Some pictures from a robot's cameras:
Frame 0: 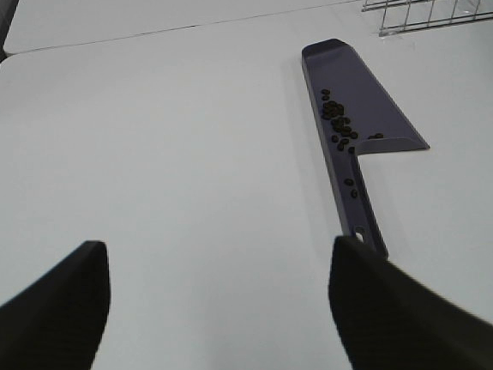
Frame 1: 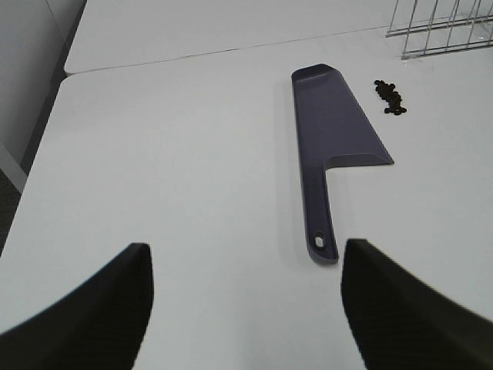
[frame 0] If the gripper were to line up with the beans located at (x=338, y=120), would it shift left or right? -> Going by the photo, right.
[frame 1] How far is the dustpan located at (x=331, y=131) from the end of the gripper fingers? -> 400 millimeters from the fingertips.
